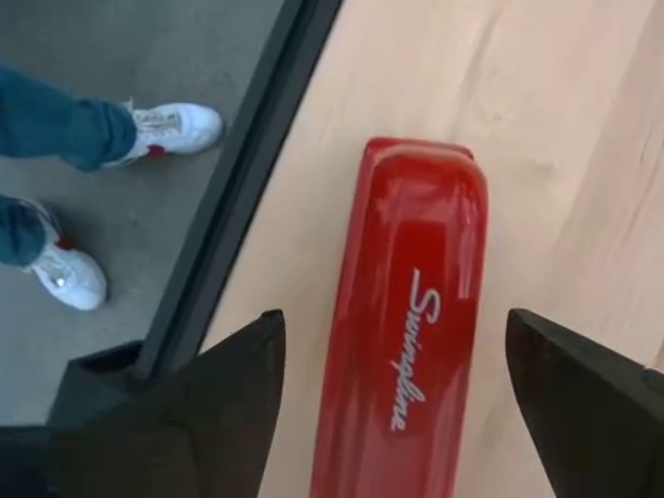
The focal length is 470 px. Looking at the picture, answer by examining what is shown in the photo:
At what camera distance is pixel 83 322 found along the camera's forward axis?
1036 mm

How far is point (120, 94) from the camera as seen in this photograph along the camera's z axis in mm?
1033

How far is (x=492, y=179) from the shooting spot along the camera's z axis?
161 mm

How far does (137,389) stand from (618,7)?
0.707 ft

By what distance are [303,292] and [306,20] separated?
0.097 meters

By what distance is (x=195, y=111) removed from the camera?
3.126ft

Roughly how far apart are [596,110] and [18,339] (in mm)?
1209

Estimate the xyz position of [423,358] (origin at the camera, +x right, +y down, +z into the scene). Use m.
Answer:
(0.021, 0.025, 0.103)

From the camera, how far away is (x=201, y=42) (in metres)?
1.016

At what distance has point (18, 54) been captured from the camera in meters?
1.051

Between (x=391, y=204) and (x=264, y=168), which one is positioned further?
(x=264, y=168)

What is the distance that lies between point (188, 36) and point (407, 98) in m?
1.002

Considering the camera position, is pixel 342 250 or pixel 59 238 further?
pixel 59 238

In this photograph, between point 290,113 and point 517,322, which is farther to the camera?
point 290,113

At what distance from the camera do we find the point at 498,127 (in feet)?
0.530

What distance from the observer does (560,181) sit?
6.26 inches

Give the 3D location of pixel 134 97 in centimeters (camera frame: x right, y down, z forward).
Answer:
(-42.3, -32.7, 102.8)

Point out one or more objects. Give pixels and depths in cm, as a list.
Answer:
- black frame rail (246, 176): 16.7 cm
- red stapler (403, 334): 10.4 cm
